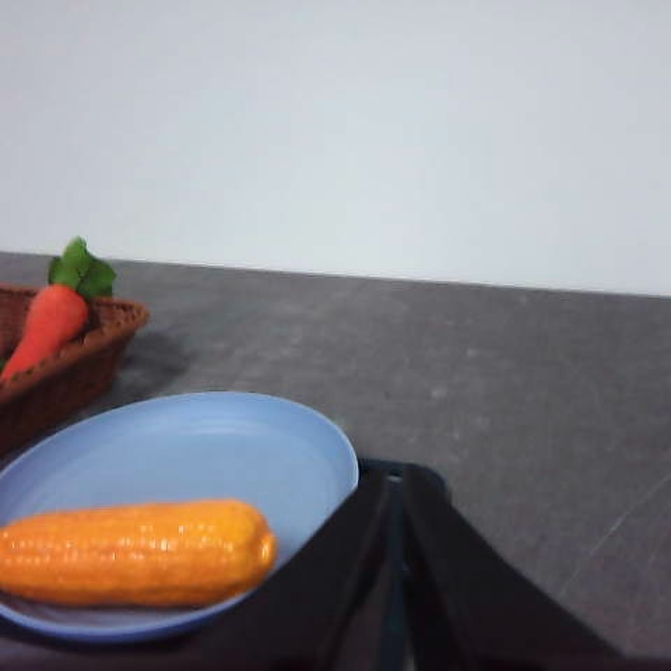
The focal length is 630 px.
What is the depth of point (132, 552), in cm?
27.9
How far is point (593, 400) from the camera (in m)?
0.495
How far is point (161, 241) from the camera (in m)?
0.834
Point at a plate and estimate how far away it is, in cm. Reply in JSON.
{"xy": [263, 450], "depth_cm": 41.1}
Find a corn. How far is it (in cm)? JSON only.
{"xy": [199, 552], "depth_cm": 27.8}
